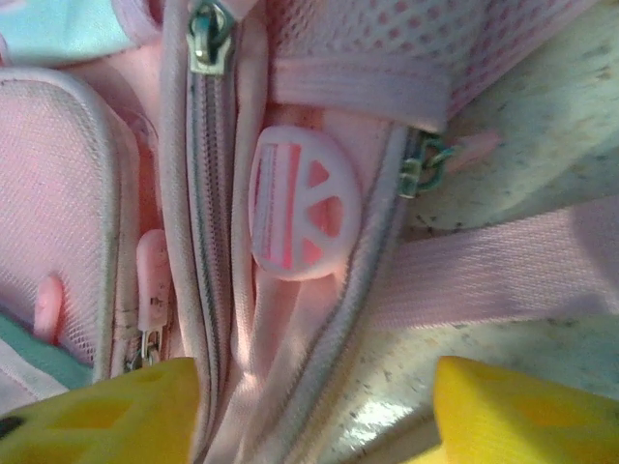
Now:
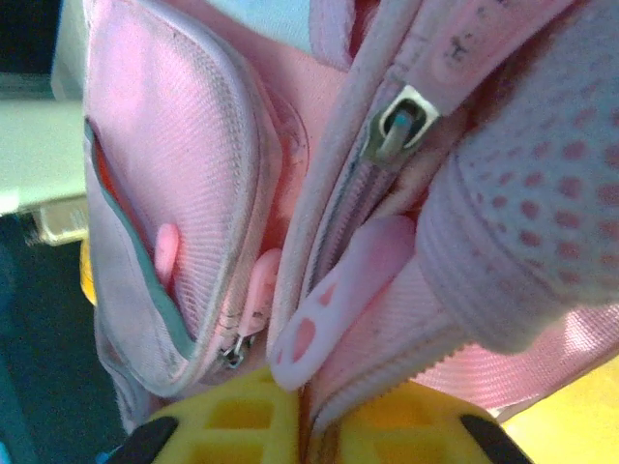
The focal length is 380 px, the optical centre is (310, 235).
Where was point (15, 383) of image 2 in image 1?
out of view
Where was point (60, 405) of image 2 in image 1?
out of view
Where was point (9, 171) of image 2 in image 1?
out of view
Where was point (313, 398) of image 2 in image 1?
moved
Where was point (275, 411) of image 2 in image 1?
on the gripper
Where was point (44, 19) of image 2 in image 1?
out of view
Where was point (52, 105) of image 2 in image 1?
out of view
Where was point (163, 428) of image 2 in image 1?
on the gripper
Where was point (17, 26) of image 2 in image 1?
out of view
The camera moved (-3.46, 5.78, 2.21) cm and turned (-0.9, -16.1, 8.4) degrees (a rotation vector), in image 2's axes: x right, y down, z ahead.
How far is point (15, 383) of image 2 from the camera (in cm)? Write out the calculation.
In image 1: out of view, so can't triangulate
Depth ≈ 58.2 cm
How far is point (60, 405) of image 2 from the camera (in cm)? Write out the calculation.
In image 1: out of view, so can't triangulate
Depth ≈ 61.1 cm
